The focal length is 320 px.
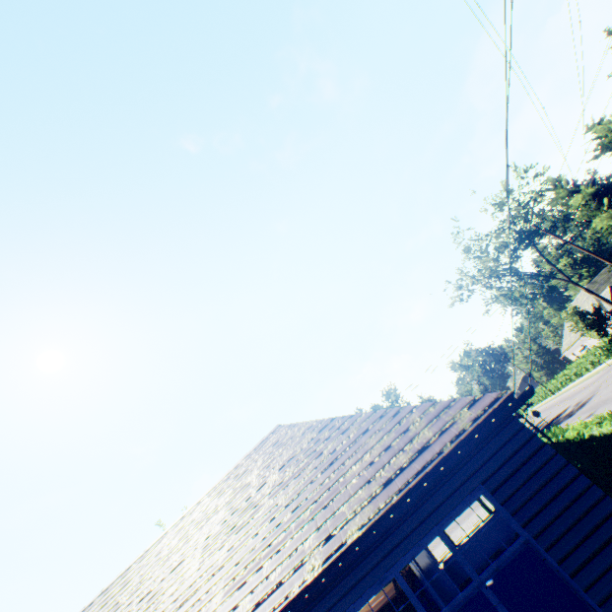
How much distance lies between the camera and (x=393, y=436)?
6.39 metres

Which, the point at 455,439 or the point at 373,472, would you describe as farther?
the point at 373,472

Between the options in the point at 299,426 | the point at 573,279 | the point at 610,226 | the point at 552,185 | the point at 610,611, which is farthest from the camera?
the point at 573,279

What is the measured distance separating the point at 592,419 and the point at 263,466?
368 inches

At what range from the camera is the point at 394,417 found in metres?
6.86

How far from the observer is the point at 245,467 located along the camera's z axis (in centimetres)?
1100

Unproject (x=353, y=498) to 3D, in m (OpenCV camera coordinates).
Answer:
(0.87, 3.55, 5.85)

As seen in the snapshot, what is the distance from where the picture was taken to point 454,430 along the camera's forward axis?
533 centimetres

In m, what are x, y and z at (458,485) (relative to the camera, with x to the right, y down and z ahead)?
(2.44, 2.87, 5.08)

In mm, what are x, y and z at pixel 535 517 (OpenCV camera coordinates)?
(3302, 3055, 4590)

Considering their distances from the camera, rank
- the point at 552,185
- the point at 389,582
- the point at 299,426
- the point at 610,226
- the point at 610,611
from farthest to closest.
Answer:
the point at 552,185 > the point at 610,226 > the point at 389,582 > the point at 299,426 > the point at 610,611

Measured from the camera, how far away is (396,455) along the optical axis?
5879mm

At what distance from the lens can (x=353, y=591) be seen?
16.5ft

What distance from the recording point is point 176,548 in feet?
32.7

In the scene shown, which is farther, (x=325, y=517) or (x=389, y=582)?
(x=389, y=582)

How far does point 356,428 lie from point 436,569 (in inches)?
371

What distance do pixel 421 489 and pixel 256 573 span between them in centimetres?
389

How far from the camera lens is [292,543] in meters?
6.12

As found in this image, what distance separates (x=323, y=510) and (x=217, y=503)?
589 centimetres

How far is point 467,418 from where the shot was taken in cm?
532

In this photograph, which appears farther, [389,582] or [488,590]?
[389,582]

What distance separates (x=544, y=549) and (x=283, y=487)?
544cm

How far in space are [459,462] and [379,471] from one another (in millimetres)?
1564
